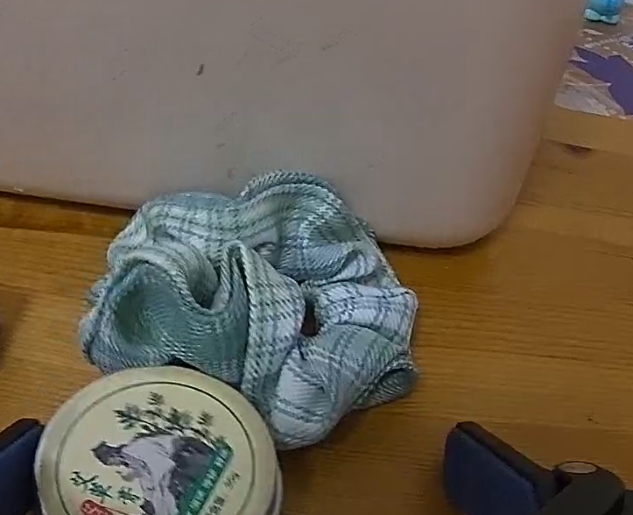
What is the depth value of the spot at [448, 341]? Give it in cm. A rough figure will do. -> 19 cm
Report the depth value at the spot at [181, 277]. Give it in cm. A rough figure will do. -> 14 cm
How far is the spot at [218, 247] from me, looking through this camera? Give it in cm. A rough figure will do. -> 16 cm
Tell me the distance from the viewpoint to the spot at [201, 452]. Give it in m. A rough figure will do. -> 0.12 m
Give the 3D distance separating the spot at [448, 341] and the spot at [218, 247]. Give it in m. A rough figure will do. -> 0.07 m
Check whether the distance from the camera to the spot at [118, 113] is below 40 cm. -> yes
